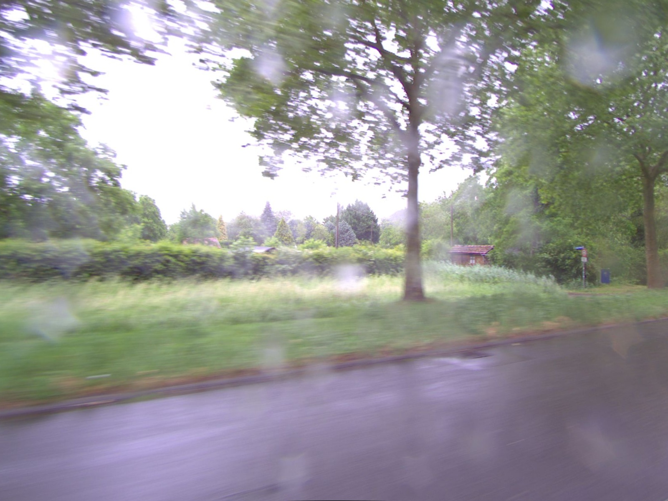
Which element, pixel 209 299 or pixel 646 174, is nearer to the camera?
pixel 209 299

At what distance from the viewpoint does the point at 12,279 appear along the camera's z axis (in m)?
17.2

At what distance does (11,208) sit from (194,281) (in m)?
10.8

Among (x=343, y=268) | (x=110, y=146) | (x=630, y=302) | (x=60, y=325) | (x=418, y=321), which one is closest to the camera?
(x=418, y=321)

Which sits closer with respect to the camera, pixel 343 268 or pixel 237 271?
pixel 237 271

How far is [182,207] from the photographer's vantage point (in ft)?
155

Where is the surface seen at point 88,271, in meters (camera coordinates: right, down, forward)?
(-11.26, 0.93, 19.05)

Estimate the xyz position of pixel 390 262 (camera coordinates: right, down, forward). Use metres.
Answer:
(4.35, 0.88, 31.39)

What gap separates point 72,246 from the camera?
18.8 meters

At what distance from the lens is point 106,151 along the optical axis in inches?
976

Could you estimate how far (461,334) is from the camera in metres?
7.13

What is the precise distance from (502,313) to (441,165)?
9512mm

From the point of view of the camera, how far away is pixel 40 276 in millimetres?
18135

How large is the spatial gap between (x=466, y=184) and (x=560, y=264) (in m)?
10.6

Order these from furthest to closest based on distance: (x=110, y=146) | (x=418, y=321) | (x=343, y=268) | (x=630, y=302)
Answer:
1. (x=343, y=268)
2. (x=110, y=146)
3. (x=630, y=302)
4. (x=418, y=321)

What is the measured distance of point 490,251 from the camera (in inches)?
1503

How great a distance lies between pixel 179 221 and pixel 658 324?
44.6 meters

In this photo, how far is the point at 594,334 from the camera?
8984 millimetres

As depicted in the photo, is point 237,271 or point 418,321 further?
point 237,271

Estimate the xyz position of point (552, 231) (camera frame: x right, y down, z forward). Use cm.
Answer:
(1770, -151, 3305)

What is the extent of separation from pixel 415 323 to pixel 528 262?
32.2 m

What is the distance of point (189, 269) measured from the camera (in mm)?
22398

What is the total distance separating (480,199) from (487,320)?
32.7 metres
